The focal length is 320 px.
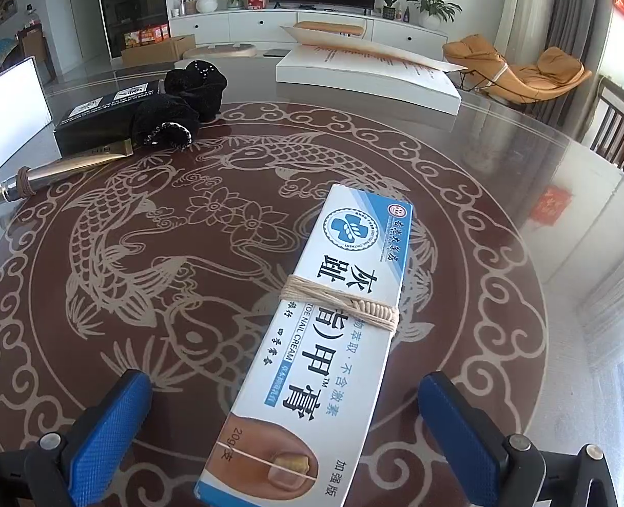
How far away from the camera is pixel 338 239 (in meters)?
0.13

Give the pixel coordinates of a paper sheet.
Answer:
[368, 77]

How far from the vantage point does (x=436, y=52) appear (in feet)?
6.82

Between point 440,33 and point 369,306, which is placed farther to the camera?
point 440,33

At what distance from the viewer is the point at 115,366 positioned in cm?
10.7

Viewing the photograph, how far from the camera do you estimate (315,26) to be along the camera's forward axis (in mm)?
1965

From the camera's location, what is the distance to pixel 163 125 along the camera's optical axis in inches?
7.47

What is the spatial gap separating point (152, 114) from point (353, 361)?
0.680 ft

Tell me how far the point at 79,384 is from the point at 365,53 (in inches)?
17.32

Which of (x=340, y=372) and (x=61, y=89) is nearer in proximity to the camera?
(x=340, y=372)

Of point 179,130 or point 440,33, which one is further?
point 440,33

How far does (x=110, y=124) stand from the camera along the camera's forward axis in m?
0.21

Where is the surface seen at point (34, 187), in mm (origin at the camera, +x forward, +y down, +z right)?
(174, -60, -215)

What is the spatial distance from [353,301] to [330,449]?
0.05 m

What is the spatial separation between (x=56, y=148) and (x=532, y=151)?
517 mm

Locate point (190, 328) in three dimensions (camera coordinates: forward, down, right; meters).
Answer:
(0.123, 0.031, -0.051)

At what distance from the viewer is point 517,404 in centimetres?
10.8

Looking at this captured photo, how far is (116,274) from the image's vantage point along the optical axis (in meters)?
0.14
